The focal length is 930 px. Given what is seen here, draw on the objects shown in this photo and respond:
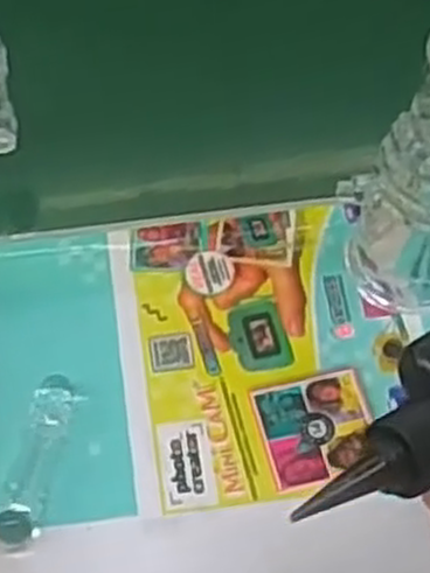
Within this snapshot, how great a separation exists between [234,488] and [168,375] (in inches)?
2.98

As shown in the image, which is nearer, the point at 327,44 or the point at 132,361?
the point at 132,361

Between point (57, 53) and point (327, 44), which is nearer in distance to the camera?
point (327, 44)

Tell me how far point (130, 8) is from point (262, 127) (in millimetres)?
144

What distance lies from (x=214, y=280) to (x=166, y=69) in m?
0.214

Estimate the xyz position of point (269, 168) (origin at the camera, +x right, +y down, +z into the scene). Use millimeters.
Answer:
(35, -75, 616)

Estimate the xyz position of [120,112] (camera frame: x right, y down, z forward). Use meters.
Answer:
(-0.069, -0.126, 0.702)

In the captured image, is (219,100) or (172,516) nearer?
(172,516)

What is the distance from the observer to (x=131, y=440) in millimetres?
498

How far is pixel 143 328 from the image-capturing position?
0.535 meters

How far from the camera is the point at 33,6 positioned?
0.716 metres

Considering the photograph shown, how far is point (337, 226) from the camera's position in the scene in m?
0.570

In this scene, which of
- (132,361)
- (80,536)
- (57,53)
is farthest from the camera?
(57,53)

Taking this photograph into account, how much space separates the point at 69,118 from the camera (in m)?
0.708

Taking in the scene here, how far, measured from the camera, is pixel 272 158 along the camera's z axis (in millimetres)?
622

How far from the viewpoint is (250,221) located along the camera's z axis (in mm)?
573

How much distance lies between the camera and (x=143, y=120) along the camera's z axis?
68.9 centimetres

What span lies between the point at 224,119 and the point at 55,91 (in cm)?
13.9

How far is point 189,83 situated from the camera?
687 millimetres

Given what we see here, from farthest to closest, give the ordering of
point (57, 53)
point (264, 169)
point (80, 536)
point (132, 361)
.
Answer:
1. point (57, 53)
2. point (264, 169)
3. point (132, 361)
4. point (80, 536)

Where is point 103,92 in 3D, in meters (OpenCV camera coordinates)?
(-0.083, -0.142, 0.712)

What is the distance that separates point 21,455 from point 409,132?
0.256 metres

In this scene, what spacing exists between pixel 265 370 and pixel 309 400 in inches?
1.19
